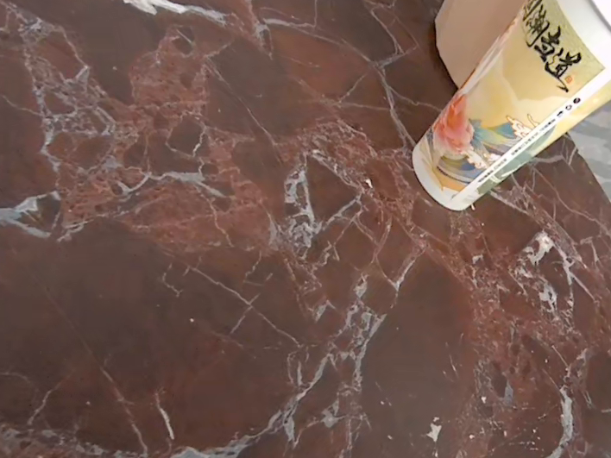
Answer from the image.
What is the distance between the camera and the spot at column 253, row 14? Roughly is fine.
44 centimeters

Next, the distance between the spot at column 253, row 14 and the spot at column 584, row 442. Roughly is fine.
37 centimeters

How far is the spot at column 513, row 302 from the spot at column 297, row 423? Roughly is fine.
22 centimeters

